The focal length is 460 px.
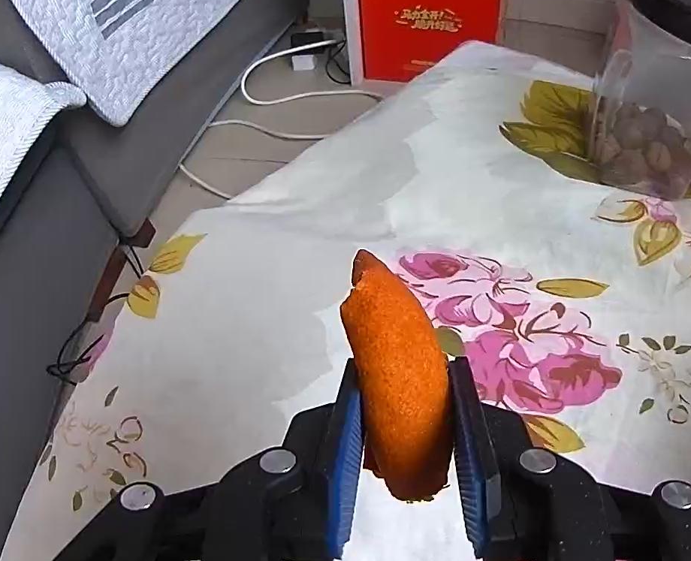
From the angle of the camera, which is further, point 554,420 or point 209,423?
point 209,423

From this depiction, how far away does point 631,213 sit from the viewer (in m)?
0.29

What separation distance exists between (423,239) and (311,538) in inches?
10.09

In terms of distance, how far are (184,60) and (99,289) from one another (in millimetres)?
370

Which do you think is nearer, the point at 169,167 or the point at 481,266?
the point at 481,266

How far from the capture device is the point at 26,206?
1.418 feet

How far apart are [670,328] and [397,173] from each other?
0.747 ft

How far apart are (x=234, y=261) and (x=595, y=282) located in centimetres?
23.9

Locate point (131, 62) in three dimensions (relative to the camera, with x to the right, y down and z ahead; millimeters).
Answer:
(-297, -282, 523)

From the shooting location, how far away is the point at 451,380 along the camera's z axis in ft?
0.34

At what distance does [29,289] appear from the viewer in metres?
0.45

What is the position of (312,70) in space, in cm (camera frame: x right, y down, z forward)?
(-7.8, -43.7, 89.8)

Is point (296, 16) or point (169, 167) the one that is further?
point (296, 16)

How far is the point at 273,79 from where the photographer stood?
887 mm

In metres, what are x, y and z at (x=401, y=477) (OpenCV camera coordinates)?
(0.011, 0.043, 0.094)

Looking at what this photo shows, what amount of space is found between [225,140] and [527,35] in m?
0.74

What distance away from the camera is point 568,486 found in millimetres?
65

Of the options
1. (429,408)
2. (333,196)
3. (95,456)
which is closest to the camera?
(429,408)

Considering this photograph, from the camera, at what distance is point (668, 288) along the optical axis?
0.826ft

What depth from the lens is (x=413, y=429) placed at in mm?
94

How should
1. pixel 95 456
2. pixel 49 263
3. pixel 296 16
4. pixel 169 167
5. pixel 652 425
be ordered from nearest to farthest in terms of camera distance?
pixel 652 425
pixel 95 456
pixel 49 263
pixel 169 167
pixel 296 16

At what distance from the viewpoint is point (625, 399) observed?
0.716 ft

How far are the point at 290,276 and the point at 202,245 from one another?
0.07 m
